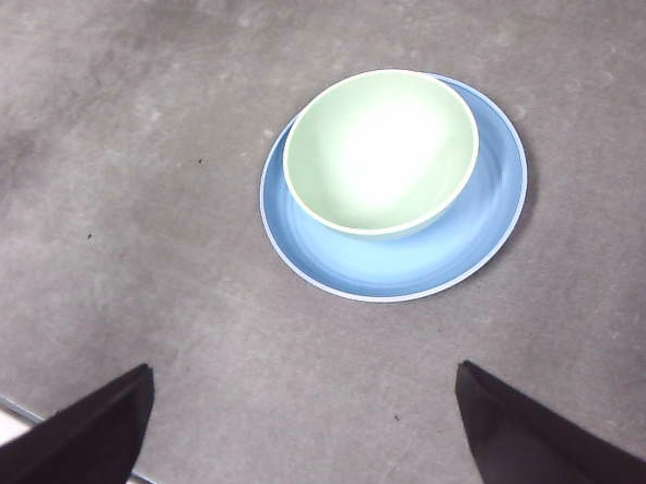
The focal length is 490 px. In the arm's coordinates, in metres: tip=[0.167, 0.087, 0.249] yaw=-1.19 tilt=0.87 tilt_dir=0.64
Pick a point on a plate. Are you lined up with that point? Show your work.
Plate: at (444, 256)
Going straight down, the gripper lands at: (406, 459)
Offset right in the image: about 0.040 m
Offset up in the image: about 0.138 m
Image right, in the arm's axes = (cos(yaw), sin(yaw)) = (cos(-1.19), sin(-1.19)) = (0.372, -0.928)
Image up, in the arm's axes = (-sin(yaw), cos(yaw)) = (0.928, 0.372)
Move = offset right * image right + offset up * image up = 0.040 * (0.372, -0.928) + 0.138 * (0.928, 0.372) = (0.143, 0.014) m
New position = tip + move = (0.167, 0.087) + (0.143, 0.014) = (0.310, 0.101) m
Distance to move = sqrt(0.143^2 + 0.014^2) = 0.144 m
Lined up (within 0.02 m)? 0.144 >= 0.02, so no
